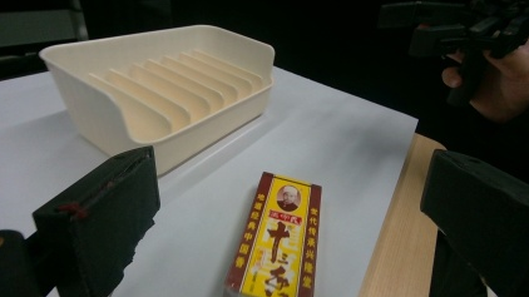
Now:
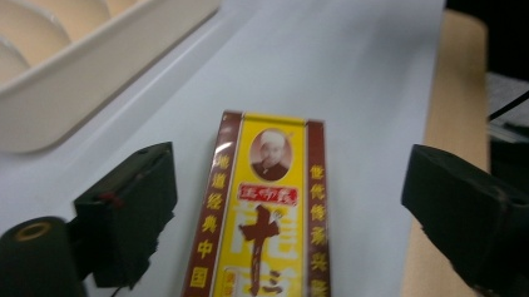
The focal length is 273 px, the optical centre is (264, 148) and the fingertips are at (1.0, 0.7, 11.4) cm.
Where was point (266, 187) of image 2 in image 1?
[284, 214]
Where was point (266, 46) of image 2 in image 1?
[291, 140]
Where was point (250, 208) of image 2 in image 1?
[274, 222]
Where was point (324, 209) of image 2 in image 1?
[315, 230]
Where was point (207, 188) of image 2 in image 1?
[251, 208]
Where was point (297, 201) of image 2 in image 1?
[301, 223]
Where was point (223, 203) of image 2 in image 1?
[260, 217]
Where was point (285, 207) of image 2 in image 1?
[294, 225]
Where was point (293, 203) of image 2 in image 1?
[299, 224]
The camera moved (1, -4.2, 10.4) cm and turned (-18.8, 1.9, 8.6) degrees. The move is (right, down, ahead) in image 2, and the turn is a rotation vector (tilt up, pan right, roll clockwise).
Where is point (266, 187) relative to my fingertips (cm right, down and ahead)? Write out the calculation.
In image 1: (284, 214)
Lens distortion: small
With the camera's turn undone = (284, 214) rotated by (18.8, -1.9, -8.6) degrees = (277, 120)
Disparity in y = 120 - 187 = -67 px
Pixels from centre = 120 - 148 = -28 px
Depth = (focal length * move down - pixels from centre * move ahead) / disparity = (273 * (-4.2) - (-28) * 10.4) / (-67) = (-1146.6 - (-291.2)) / (-67) = -855.4 / (-67) = 12.8 cm
Right of the camera = (x - centre x) * depth / focal length = (266 - 264) * 12.8 / 273 = 0.1 cm
Down from the camera = (y - centre y) * depth / focal length = (187 - 148) * 12.8 / 273 = 1.8 cm
Offset = (right, down, depth) - fingertips = (0.1, 1.8, 12.8) - (1.0, 0.7, 11.4) = (-0.9, 1.1, 1.4) cm
Between the fingers? maybe
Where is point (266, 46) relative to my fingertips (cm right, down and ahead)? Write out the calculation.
In image 1: (291, 140)
Lens distortion: small
With the camera's turn undone = (291, 140) rotated by (18.8, -1.9, -8.6) degrees = (275, 43)
Disparity in x = 275 - 266 = 9 px, too small to triangulate
Depth ≈ 23.4 cm
Right of the camera = (x - centre x) * depth / focal length = (266 - 264) * 23.4 / 273 = 0.2 cm
Down from the camera = (y - centre y) * depth / focal length = (46 - 148) * 23.4 / 273 = -8.7 cm
Offset = (right, down, depth) - fingertips = (0.2, -8.7, 23.4) - (1.0, 0.7, 11.4) = (-0.8, -9.4, 12.0) cm
Between the fingers? no
